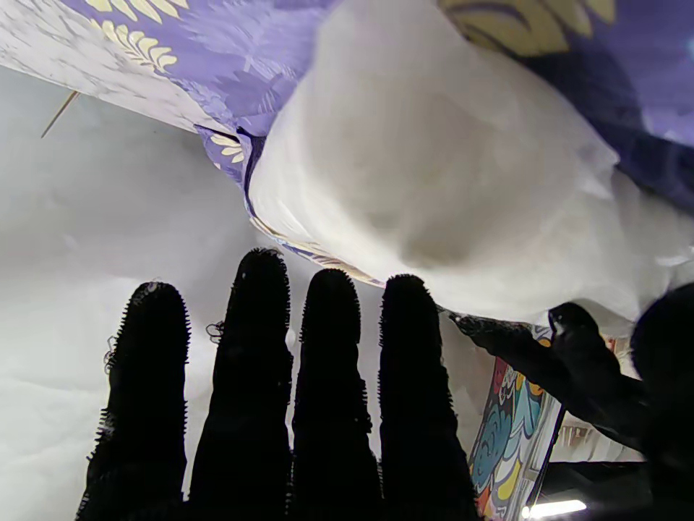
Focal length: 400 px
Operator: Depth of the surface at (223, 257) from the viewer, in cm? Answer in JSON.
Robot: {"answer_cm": 71.6}
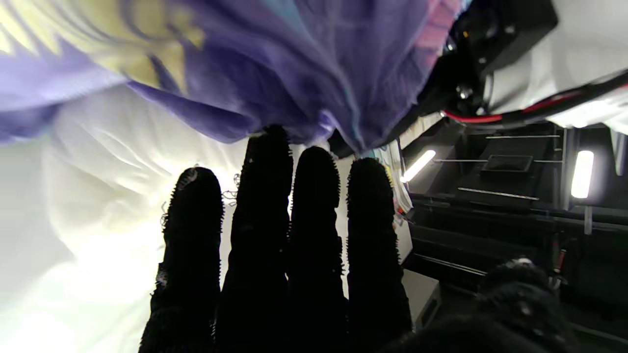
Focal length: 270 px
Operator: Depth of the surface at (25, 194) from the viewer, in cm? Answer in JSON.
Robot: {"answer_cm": 46.7}
